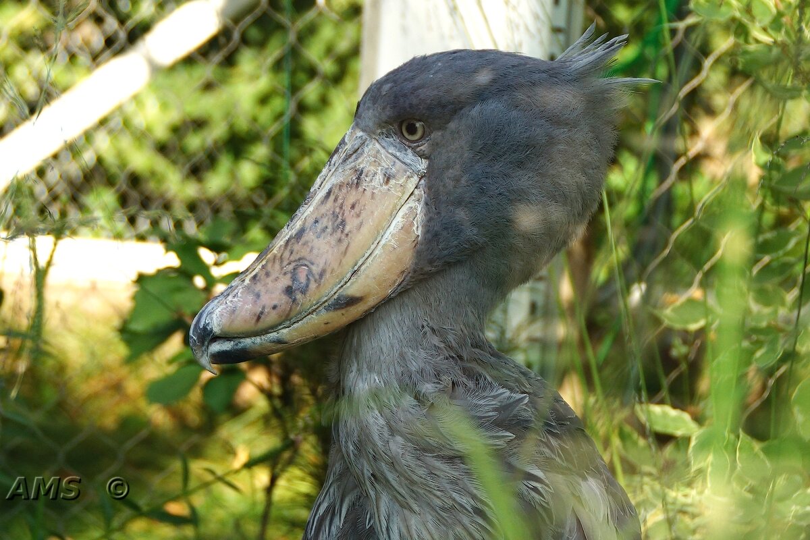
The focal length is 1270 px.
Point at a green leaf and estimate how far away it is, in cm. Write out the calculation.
Position in the image: (159, 310)
Endpoints: (127, 360), (187, 276)
Size in the image = √((187 − 127)² + (360 − 276)²) = 103 px
Actual size ≈ 8.0 cm
Distance from the camera = focal length × actual size ÷ size in the image = 1270 × 8.0 ÷ 103 = 98.6 cm
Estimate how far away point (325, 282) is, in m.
0.735
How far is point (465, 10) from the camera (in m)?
1.002
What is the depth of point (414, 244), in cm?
74.2
